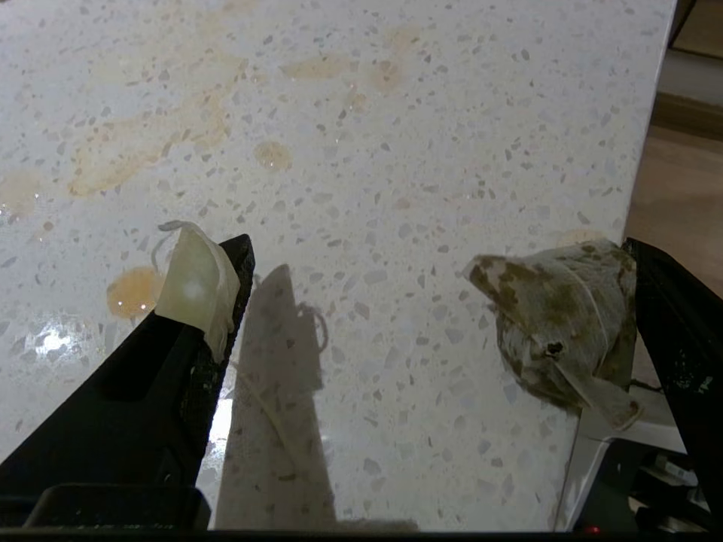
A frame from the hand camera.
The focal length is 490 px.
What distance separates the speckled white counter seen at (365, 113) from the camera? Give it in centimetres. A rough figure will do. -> About 15 cm.
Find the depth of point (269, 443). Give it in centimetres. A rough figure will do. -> About 12 cm.
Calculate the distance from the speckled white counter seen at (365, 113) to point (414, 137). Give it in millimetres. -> About 18 mm.
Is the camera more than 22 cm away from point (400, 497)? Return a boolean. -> False
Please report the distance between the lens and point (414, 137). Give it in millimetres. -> About 149 mm.
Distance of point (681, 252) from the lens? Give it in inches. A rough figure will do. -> About 38 in.
